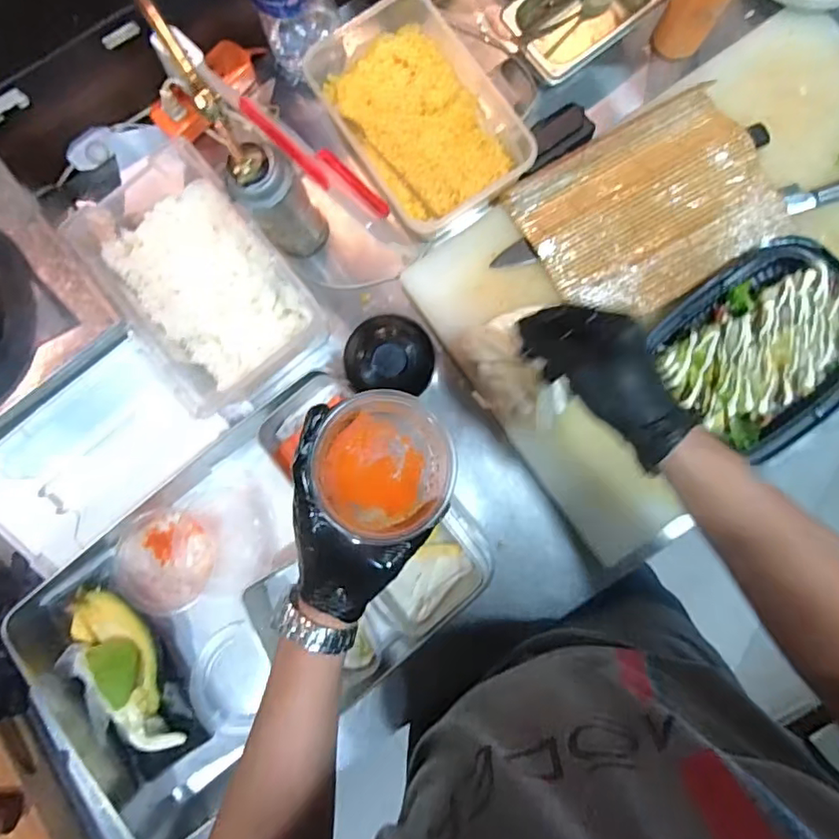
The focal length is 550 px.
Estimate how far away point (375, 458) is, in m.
0.401
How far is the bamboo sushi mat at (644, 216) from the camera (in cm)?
62.7
